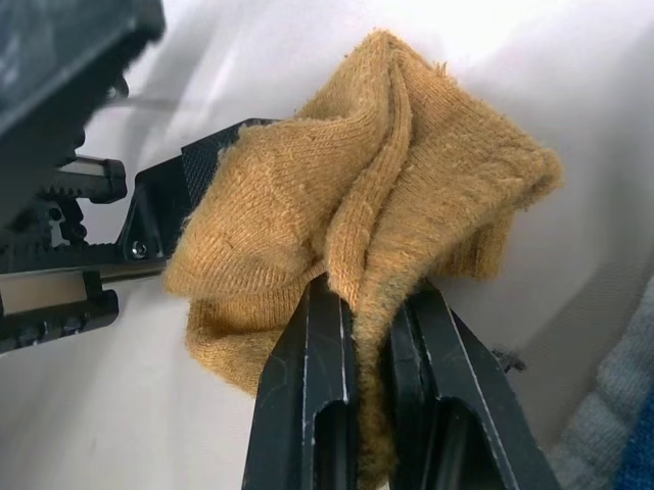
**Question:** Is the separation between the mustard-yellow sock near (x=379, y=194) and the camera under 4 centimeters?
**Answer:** No.

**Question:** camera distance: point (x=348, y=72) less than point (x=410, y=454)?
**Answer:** No.

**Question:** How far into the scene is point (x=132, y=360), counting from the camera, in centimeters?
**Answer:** 15.9

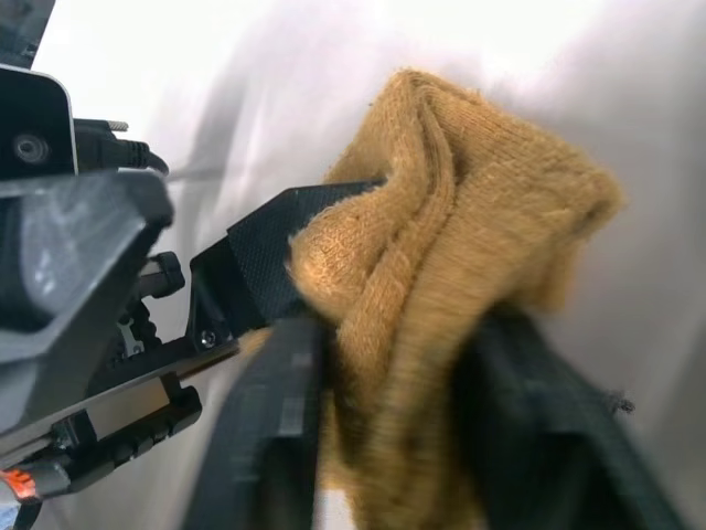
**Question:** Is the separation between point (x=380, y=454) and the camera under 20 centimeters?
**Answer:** Yes.

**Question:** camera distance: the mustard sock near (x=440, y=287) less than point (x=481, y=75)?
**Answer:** Yes.

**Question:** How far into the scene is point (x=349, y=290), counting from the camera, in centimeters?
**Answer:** 7.5

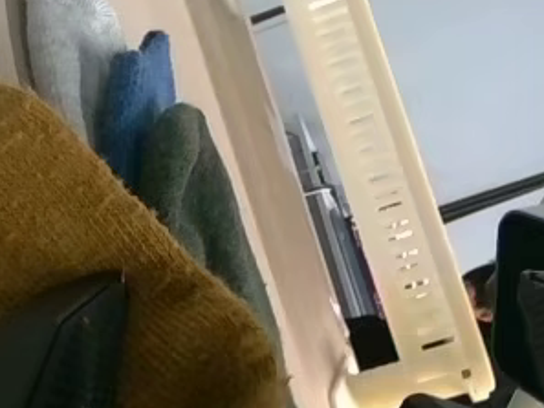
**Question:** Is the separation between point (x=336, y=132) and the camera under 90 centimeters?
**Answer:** Yes.

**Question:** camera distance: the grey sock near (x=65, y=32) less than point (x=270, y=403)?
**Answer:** No.

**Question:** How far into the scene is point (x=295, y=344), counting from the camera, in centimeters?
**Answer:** 43.9

